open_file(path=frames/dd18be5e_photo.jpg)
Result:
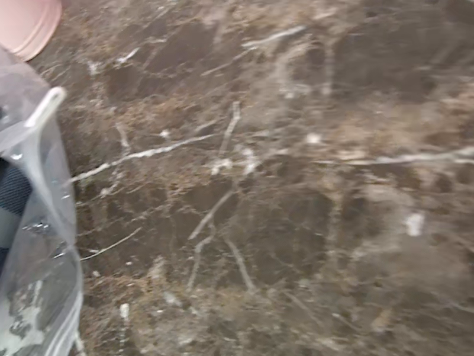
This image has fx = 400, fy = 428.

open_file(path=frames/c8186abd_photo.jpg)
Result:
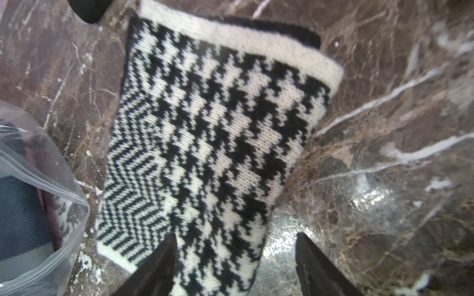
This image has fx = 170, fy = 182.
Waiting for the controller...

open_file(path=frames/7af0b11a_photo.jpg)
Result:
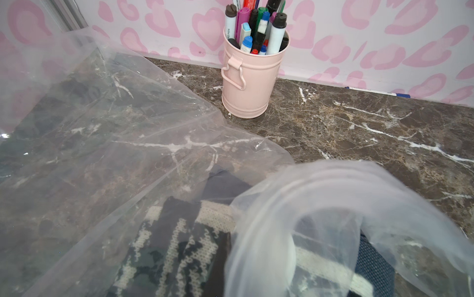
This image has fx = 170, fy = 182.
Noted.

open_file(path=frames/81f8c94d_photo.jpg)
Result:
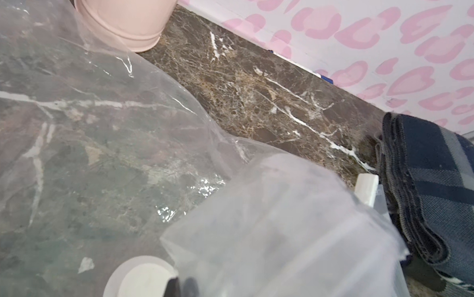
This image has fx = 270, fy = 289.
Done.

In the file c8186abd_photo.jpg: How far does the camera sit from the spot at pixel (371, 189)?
123 millimeters.
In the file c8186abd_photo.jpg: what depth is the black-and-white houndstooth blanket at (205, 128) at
124 millimeters.
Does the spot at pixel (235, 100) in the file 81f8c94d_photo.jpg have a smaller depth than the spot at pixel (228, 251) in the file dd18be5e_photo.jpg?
No.
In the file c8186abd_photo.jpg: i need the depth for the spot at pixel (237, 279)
116 millimeters.
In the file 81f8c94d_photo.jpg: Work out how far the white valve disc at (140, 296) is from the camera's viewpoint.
175 millimeters.
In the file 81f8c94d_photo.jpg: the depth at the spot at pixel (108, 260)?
171 millimeters.
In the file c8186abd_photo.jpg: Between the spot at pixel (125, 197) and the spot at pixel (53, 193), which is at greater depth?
The spot at pixel (53, 193).
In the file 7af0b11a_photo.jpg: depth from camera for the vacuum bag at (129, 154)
257 millimeters.
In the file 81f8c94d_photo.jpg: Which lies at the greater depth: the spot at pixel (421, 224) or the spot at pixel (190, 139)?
The spot at pixel (421, 224).
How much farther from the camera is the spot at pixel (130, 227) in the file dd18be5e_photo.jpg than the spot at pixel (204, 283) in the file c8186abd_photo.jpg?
178 millimeters.
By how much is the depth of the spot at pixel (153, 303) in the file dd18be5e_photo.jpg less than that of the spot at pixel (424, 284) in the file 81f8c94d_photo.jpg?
131 millimeters.
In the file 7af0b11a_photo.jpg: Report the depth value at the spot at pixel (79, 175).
237 millimeters.
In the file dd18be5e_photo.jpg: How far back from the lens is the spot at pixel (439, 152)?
228 millimeters.
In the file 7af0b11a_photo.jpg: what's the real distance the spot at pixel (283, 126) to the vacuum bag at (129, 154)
261 millimeters.
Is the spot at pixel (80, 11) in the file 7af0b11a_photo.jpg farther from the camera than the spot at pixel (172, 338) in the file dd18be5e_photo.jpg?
Yes.
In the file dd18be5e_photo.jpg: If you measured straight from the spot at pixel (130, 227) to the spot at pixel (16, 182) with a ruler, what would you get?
119 millimeters.
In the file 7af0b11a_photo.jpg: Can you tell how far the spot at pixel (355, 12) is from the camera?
288 millimeters.
